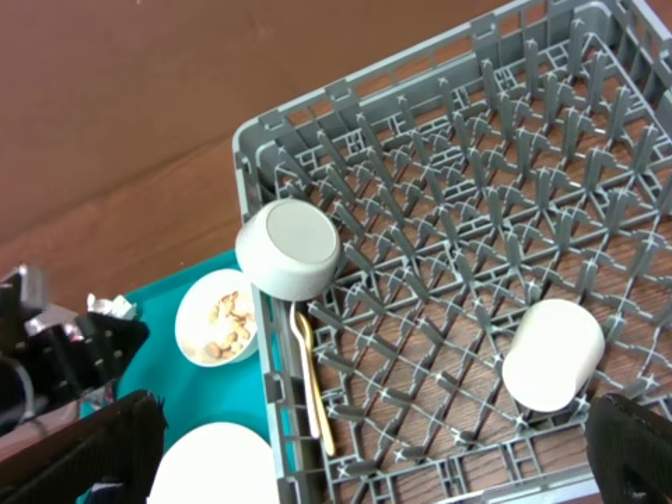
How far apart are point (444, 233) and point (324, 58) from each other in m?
0.327

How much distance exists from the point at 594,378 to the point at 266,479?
35.7cm

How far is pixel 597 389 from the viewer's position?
411 millimetres

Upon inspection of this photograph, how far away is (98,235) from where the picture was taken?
0.784 m

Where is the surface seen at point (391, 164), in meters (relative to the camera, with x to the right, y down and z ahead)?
(0.074, -0.115, 0.597)

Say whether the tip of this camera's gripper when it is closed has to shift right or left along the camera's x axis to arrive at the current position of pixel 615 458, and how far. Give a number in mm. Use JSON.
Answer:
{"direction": "right", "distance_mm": 45}

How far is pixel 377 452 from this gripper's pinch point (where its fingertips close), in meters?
0.408

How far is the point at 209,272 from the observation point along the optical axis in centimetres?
65.1

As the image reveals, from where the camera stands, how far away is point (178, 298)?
2.162ft

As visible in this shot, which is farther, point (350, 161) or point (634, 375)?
point (350, 161)

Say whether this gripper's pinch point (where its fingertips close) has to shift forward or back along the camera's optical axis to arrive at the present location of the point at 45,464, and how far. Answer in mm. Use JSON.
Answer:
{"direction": "back", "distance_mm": 28}

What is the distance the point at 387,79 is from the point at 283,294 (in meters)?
0.298

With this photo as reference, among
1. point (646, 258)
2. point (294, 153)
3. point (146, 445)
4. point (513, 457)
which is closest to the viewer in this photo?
point (146, 445)

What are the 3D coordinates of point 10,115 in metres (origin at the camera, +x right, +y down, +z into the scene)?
(-0.448, -0.189, 0.662)

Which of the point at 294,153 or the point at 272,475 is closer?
the point at 272,475

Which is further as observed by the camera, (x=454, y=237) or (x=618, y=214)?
(x=454, y=237)

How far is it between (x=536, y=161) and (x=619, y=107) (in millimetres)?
103

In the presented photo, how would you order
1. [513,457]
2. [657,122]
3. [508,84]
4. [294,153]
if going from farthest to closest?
[294,153] → [508,84] → [657,122] → [513,457]

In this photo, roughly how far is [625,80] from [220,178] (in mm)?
571

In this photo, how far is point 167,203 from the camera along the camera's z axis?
750mm

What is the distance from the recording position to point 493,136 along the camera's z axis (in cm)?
55.4

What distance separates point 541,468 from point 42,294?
1.605ft

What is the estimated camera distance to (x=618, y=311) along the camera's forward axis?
40.6 centimetres

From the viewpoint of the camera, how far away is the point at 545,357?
1.109 ft

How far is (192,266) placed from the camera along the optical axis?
2.137 feet

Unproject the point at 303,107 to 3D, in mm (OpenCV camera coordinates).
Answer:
(-41, -184, 581)

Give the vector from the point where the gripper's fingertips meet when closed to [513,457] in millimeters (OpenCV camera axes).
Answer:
(158, 157, 317)
